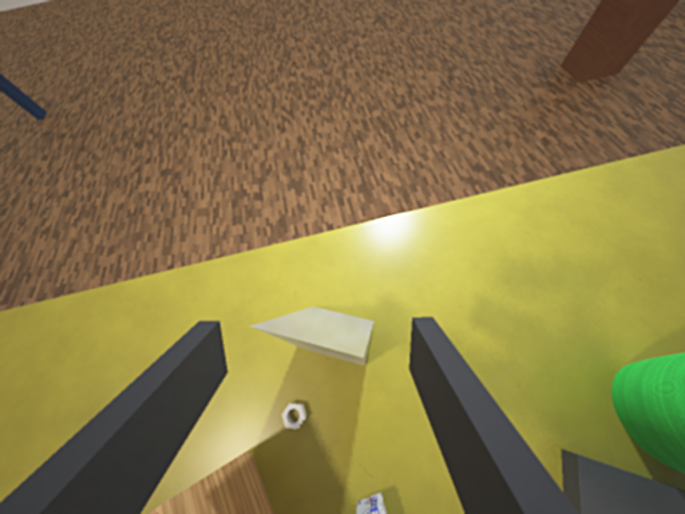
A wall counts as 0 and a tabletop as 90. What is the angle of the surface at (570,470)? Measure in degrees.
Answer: 0°
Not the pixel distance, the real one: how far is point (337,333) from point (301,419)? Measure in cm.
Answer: 9.5 cm
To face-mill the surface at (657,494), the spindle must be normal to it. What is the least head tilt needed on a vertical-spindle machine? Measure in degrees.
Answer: 0°
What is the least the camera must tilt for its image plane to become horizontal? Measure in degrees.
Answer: 26°
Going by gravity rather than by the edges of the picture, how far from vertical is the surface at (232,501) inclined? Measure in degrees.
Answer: 0°
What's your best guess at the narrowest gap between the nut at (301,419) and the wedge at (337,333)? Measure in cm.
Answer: 4.1 cm
